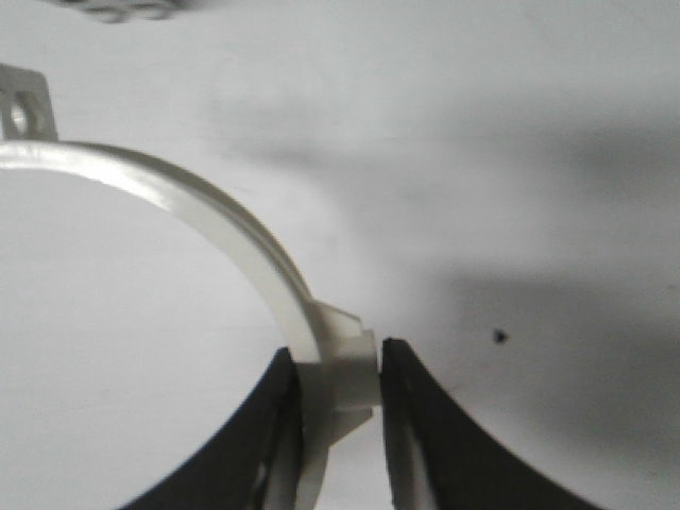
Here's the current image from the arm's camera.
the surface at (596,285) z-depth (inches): 7.4
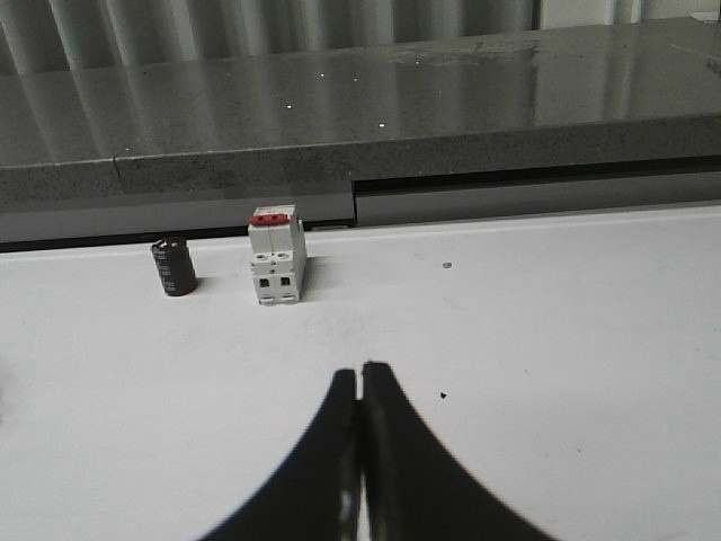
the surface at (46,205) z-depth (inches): 22.9
